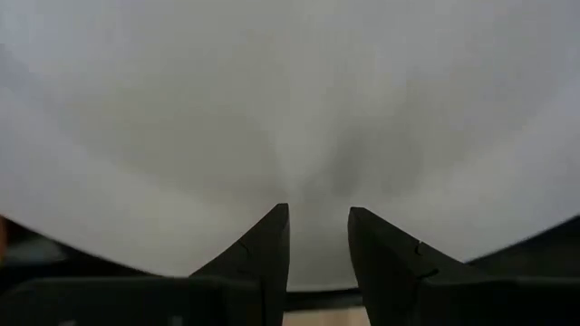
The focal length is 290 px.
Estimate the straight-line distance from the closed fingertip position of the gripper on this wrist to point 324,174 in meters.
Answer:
0.023

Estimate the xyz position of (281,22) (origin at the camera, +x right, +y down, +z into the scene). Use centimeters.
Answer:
(-0.4, -4.9, 10.0)

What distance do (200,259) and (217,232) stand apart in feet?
0.046

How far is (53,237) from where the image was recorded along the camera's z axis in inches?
4.73

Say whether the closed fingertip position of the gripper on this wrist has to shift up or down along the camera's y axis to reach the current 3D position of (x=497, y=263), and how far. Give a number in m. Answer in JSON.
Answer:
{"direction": "down", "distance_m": 0.024}

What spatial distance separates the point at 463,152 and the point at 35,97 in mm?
167

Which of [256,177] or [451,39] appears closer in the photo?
[451,39]

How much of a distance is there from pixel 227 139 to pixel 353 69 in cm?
5.6

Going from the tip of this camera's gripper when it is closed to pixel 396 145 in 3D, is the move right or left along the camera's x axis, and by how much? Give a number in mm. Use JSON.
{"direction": "right", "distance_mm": 33}

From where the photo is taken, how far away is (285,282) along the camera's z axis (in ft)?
0.297

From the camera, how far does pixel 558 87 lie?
108 mm

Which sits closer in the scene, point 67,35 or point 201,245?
point 67,35

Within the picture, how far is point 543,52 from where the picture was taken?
0.103 metres

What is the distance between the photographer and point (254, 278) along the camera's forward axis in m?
0.057

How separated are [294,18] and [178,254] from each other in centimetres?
10.7

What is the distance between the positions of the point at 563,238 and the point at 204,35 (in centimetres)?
16.6

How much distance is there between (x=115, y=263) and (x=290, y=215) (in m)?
0.079

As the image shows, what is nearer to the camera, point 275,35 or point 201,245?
point 275,35

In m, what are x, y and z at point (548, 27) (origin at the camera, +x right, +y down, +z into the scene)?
(0.087, -0.047, 0.099)

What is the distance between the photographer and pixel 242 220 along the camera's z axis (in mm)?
132

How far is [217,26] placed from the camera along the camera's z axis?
0.100 m

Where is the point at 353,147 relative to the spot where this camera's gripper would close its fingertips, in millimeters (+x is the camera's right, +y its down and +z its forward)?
(15, -27, 12)

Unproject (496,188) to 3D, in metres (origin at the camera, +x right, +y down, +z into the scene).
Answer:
(0.087, 0.010, 0.124)

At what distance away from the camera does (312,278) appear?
0.134 metres

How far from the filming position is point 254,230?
3.23 inches
